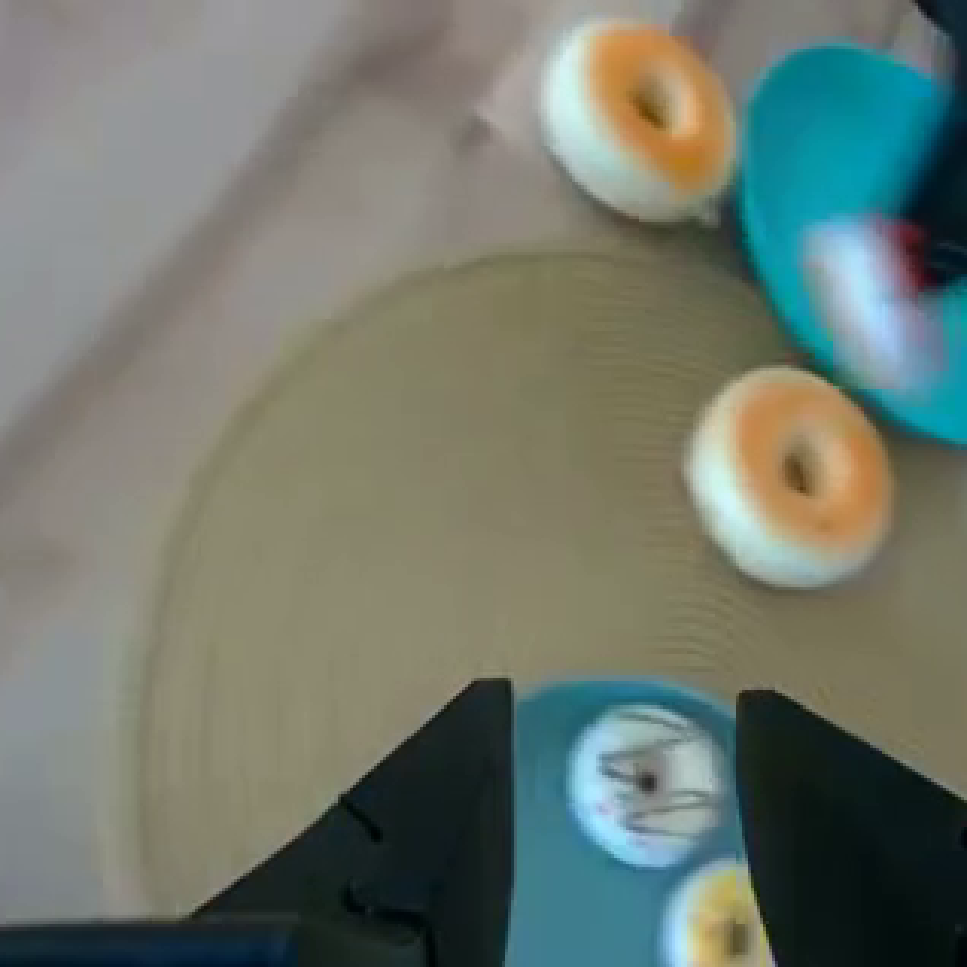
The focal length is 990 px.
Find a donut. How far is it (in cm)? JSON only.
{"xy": [789, 472], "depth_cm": 36.7}
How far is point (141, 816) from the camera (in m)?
0.248
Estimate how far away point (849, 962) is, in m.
0.076
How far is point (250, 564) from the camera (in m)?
0.280
